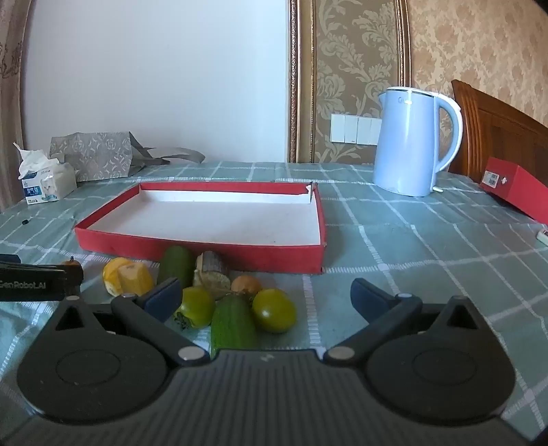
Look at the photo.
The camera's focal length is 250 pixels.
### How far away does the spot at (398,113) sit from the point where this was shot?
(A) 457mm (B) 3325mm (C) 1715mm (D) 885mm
A

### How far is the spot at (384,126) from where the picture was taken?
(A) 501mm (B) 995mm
A

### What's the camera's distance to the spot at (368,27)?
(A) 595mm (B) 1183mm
A

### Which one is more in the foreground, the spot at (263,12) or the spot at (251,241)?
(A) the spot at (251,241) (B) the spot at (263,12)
A

